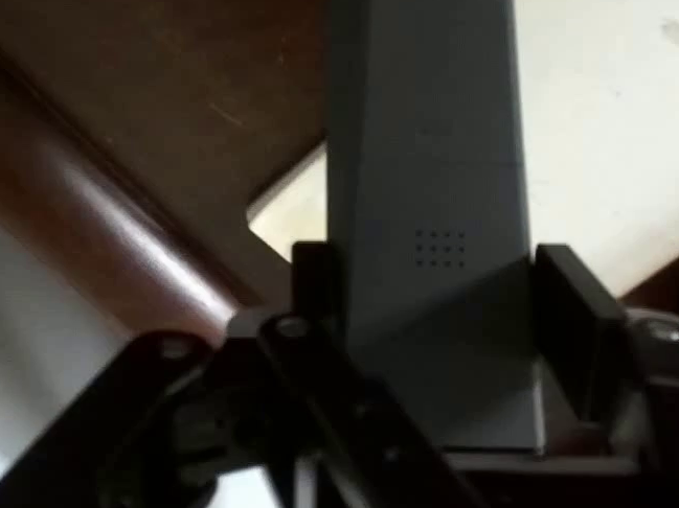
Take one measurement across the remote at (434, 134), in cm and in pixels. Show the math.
Actual size ≈ 4.2 cm
Opposite edges: (327, 142), (522, 129)
Apparent size = √((522 - 327)² + (142 - 129)²) = 195 px
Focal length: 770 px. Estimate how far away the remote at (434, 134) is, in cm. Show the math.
Distance from the camera = focal length × actual size / apparent size = 770 × 4.2 / 195 = 16.6 cm
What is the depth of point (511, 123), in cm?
16.4
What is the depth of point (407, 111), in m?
0.163
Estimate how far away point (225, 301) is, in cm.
29.0
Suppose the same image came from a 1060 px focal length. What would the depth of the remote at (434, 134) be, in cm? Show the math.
Distance from the camera = focal length × actual size / apparent size = 1060 × 4.2 / 195 = 22.8 cm
